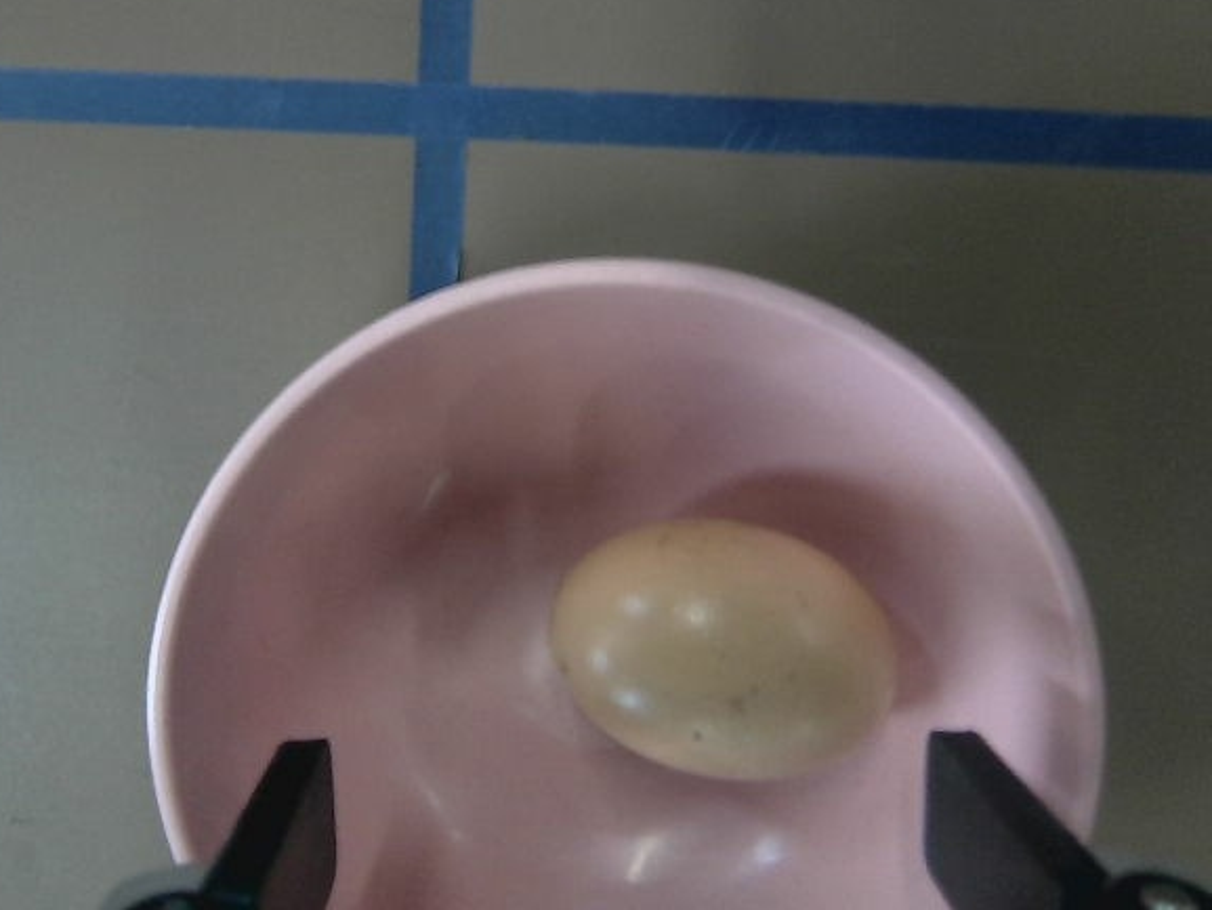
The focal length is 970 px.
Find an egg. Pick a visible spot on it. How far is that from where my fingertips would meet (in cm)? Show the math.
Where the fingertips would meet: at (620, 758), depth: about 16.0 cm
Egg: at (719, 646), depth: about 15.5 cm
Ahead = object depth - fingertip depth = 15.5 - 16.0 = -0.5 cm
Right of the fingertips: about 1.5 cm
Down from the fingertips: about -2.0 cm
Straight-line distance = sqrt(ahead^2 + right^2 + down^2) = sqrt((-0.5)^2 + 1.5^2 + (-2.0)^2) = 2.5 cm
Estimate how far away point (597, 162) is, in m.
0.18
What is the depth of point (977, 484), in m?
0.14
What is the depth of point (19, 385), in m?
0.19
